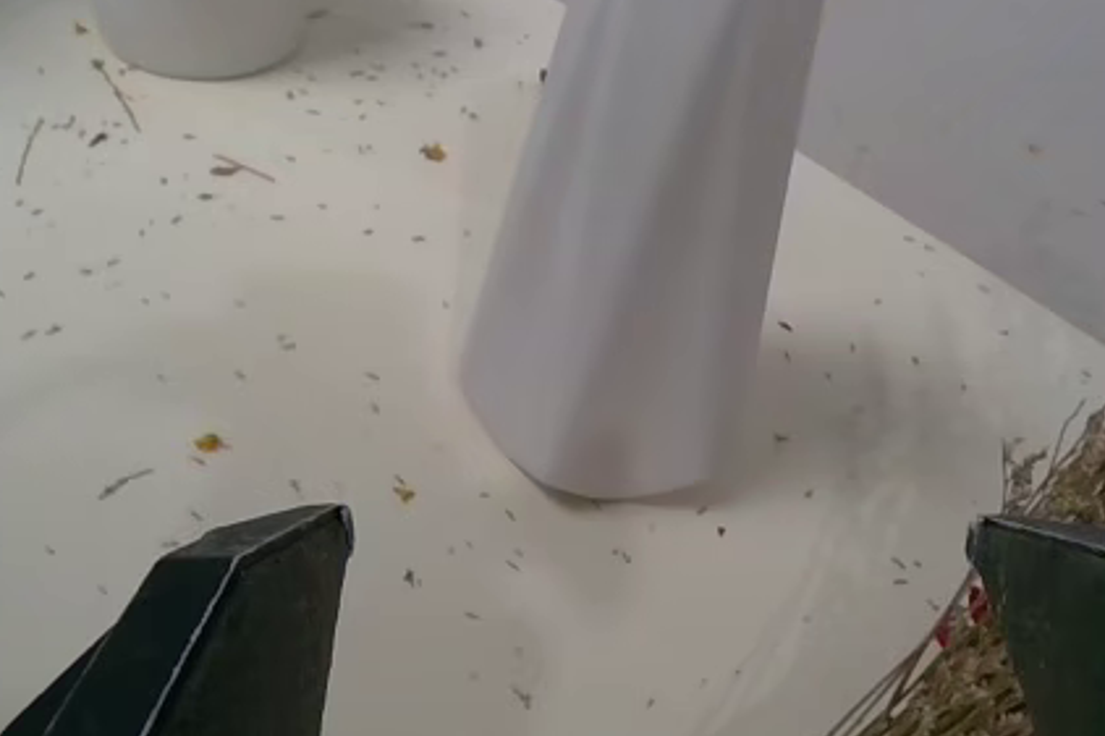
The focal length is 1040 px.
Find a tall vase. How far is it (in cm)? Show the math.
Position in the image: (608, 352)
Opposite edges: (528, 142), (782, 205)
Size in the image = √((782 - 528)² + (205 - 142)²) = 262 px
Actual size ≈ 5.6 cm
Distance from the camera = focal length · actual size / size in the image = 1040 · 5.6 / 262 = 22.2 cm
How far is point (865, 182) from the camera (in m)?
0.393
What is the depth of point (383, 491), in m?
0.265
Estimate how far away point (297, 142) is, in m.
0.355
